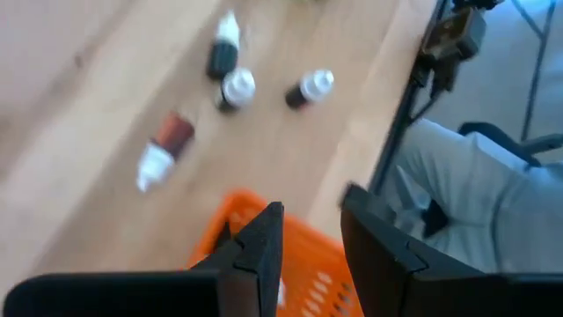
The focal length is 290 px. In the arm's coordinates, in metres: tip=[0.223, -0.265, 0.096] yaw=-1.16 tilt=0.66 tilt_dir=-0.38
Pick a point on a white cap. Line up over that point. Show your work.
White cap: at (157, 159)
Spot straight below the gripper: (227, 200)
Offset right in the image ≈ -0.048 m
Offset up in the image ≈ 0.025 m
Image right, in the arm's axes = (cos(yaw), sin(yaw)) = (cos(-1.16), sin(-1.16)) = (0.399, -0.917)
Image up, in the arm's axes = (-sin(yaw), cos(yaw)) = (0.917, 0.399)
Move = offset right × image right + offset up × image up = -0.048 × (0.399, -0.917) + 0.025 × (0.917, 0.399) = (0.004, 0.054) m
Goal = tip + move = (0.223, -0.265) + (0.004, 0.054) = (0.227, -0.211) m
Length of the move = √(0.004² + 0.054²) = 0.054 m
Lined up to begin with (within 0.02 m)? 0.054 ≥ 0.02, so no
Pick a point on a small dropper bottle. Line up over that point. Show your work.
Small dropper bottle: at (223, 55)
Spot straight below the gripper: (227, 200)
Offset right in the image ≈ -0.010 m
Offset up in the image ≈ 0.098 m
Image right, in the arm's axes = (cos(yaw), sin(yaw)) = (cos(-1.16), sin(-1.16)) = (0.399, -0.917)
Image up, in the arm's axes = (-sin(yaw), cos(yaw)) = (0.917, 0.399)
Move = offset right × image right + offset up × image up = -0.010 × (0.399, -0.917) + 0.098 × (0.917, 0.399) = (0.086, 0.048) m
Goal = tip + move = (0.223, -0.265) + (0.086, 0.048) = (0.309, -0.217) m
Length of the move = √(0.086² + 0.048²) = 0.098 m
Lined up to begin with (within 0.02 m)? 0.098 ≥ 0.02, so no
